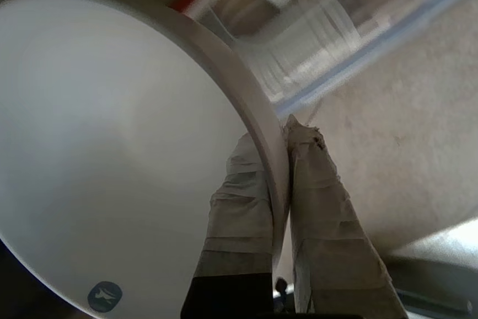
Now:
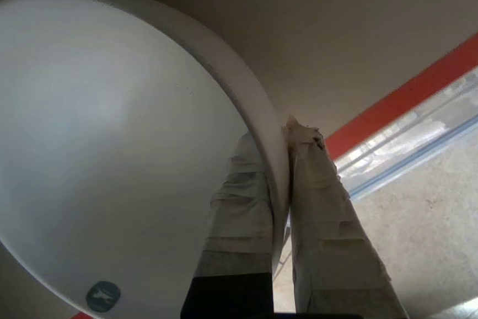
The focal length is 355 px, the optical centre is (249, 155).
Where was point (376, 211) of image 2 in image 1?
[347, 148]
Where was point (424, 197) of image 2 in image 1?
[392, 134]
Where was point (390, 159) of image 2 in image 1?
[343, 55]
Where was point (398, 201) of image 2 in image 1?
[368, 138]
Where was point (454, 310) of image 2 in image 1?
[414, 246]
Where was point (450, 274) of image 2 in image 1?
[412, 211]
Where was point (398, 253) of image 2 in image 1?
[365, 189]
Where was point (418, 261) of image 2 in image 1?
[384, 197]
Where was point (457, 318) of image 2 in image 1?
[416, 253]
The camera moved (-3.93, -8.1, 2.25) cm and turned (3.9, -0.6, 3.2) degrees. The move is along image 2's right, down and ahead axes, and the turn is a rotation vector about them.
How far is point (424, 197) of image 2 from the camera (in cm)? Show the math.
Match in image 1: (392, 134)
Lens distortion: small
Corrected for the turn = (392, 134) rotated by (-3.9, 0.6, -3.2) degrees = (395, 150)
Parallax in y = 150 - 197 = -47 px
Pixels from centre = 150 - 155 = -5 px
Depth = (focal length * move down - pixels from centre * move ahead) / parallax = (355 * (-8.1) - (-5) * 2.25) / (-47) = (-2875.5 - (-11.25)) / (-47) = -2864.25 / (-47) = 60.9 cm
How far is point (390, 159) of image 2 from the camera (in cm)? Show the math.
Match in image 1: (343, 55)
Lens distortion: small
Corrected for the turn = (343, 55) rotated by (-3.9, 0.6, -3.2) degrees = (340, 75)
Parallax in y = 75 - 159 = -84 px
Pixels from centre = 75 - 155 = -80 px
Depth = (focal length * move down - pixels from centre * move ahead) / parallax = (355 * (-8.1) - (-80) * 2.25) / (-84) = (-2875.5 - (-180)) / (-84) = -2695.5 / (-84) = 32.1 cm
